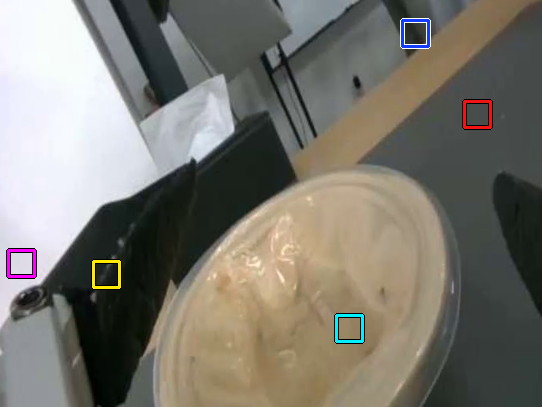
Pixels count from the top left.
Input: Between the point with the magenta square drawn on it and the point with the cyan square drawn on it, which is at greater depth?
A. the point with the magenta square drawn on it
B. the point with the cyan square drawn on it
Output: A. the point with the magenta square drawn on it
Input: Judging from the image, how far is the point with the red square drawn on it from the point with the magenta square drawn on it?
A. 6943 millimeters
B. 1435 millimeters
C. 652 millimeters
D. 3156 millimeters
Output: C. 652 millimeters
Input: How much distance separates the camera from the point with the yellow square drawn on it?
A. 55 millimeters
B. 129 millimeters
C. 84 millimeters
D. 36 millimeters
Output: C. 84 millimeters
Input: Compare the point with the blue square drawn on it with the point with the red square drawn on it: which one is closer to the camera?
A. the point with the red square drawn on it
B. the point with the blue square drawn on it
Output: A. the point with the red square drawn on it
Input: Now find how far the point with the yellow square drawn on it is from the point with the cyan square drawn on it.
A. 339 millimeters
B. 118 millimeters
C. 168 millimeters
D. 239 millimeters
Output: C. 168 millimeters
